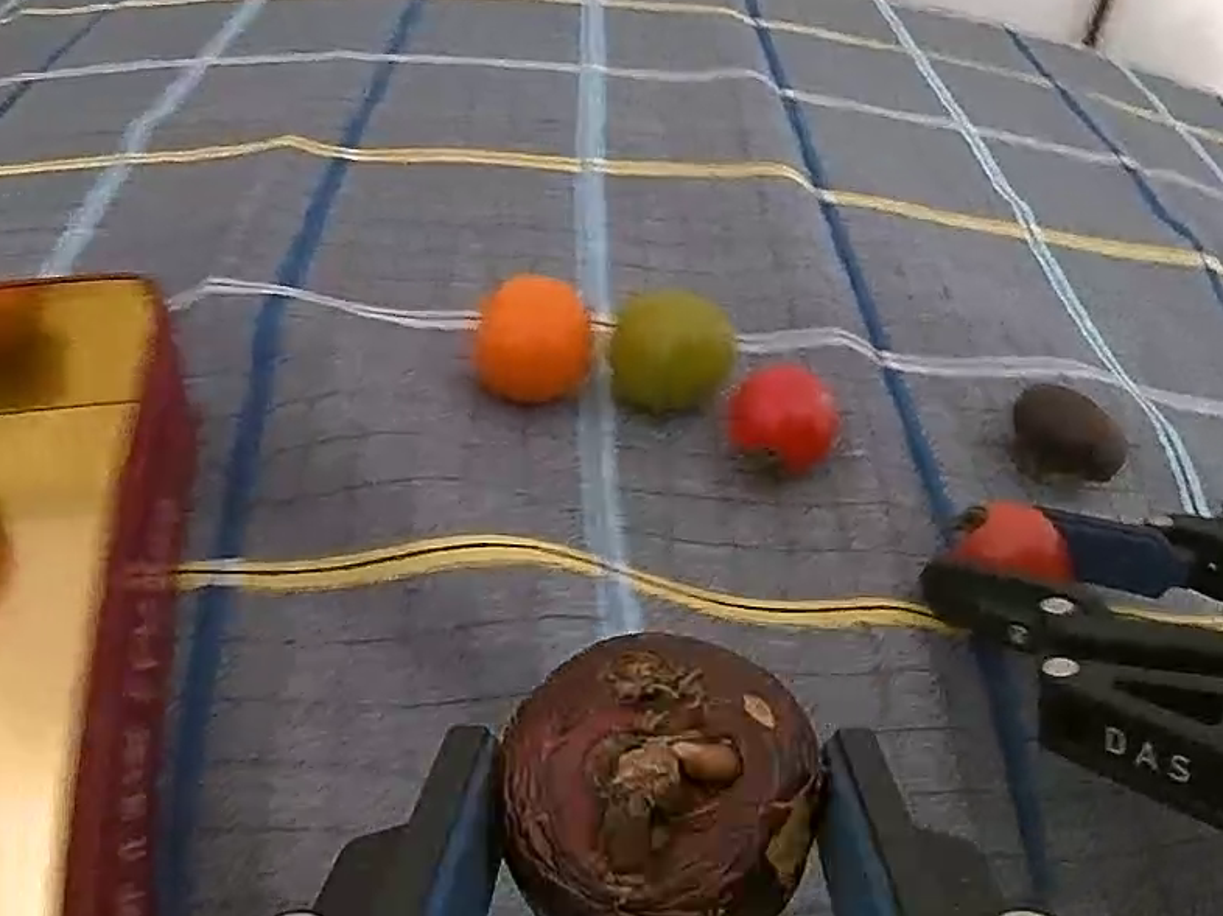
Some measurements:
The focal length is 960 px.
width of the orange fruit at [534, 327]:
3.4 centimetres
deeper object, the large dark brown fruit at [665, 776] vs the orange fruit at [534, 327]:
the orange fruit
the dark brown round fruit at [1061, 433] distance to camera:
28.0 centimetres
